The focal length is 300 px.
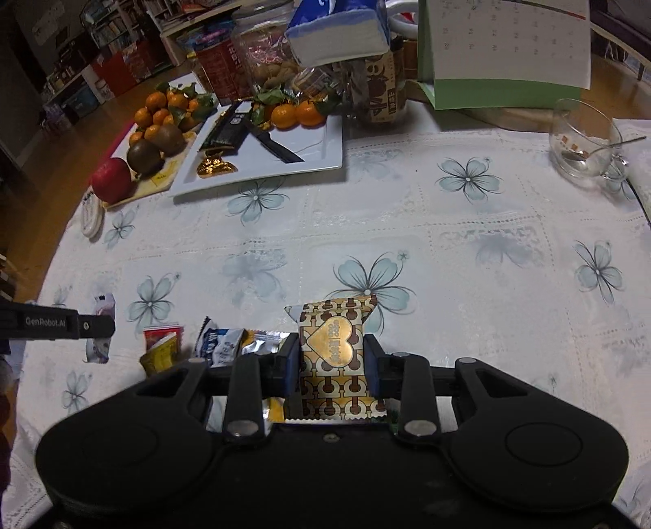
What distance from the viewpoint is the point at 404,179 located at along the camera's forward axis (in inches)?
12.90

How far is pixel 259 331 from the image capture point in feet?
0.820

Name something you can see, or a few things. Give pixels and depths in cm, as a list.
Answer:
- blue-and-white packet (221, 346): 23.5 cm
- gold-and-brown heart-print candy (335, 358): 13.4 cm

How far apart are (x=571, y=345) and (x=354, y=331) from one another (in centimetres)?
21.4

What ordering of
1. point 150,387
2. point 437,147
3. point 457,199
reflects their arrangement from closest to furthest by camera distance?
point 150,387, point 457,199, point 437,147

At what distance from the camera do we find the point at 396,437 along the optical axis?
0.054 m

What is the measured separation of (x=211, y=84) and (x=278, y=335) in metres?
0.480

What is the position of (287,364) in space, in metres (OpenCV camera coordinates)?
(-0.016, 0.034, 0.101)

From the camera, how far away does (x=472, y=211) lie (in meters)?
0.290

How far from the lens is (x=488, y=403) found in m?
0.061

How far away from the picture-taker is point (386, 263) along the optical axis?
0.918 feet

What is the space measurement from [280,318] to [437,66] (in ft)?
1.086

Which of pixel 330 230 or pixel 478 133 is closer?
pixel 330 230

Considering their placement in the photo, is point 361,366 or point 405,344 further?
point 405,344

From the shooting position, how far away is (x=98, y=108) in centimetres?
205.8

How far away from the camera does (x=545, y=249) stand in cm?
25.1

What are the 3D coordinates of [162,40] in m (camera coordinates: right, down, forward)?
(-1.317, -1.742, 1.568)

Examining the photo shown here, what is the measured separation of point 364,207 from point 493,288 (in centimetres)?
15.6
